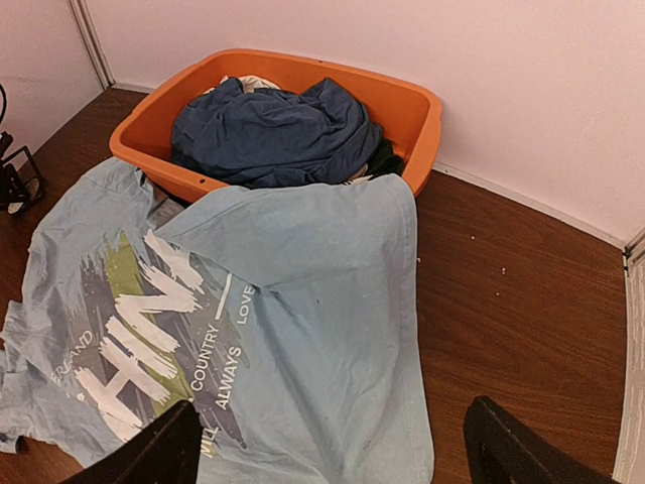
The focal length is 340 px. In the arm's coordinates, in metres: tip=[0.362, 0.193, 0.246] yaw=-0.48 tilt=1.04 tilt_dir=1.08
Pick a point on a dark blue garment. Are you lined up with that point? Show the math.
Dark blue garment: at (265, 138)
Where the gripper would land if it went straight down: (330, 445)
Gap right in the picture ≈ -0.077 m
Gap up in the picture ≈ 0.334 m
Picture right, in the arm's axes = (cos(yaw), sin(yaw)) = (cos(-0.48), sin(-0.48)) = (0.887, -0.462)
Picture up, in the arm's axes = (-sin(yaw), cos(yaw)) = (0.462, 0.887)
Move = gap right * picture right + gap up * picture up = -0.077 * (0.887, -0.462) + 0.334 * (0.462, 0.887) = (0.086, 0.332) m
New position = tip + move = (0.362, 0.193) + (0.086, 0.332) = (0.448, 0.525) m
Length of the move = sqrt(0.086^2 + 0.332^2) = 0.343 m
Lined up (within 0.02 m)? 0.343 >= 0.02, so no
